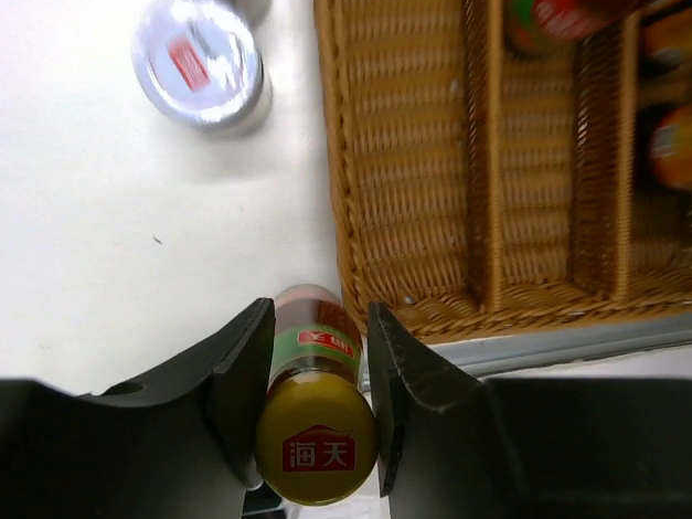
> what depth is point (387, 198) at
A rough figure will do.
~0.32 m
> Taking depth into account, what's the distance between point (310, 67) and point (398, 377)? A rough figure will do.
~0.28 m
> Please report the distance between the lens and point (346, 437). A rough figure will do.
~0.10 m
> How far into the scene is point (398, 377), counting from the camera? A rough figure will do.
~0.08 m
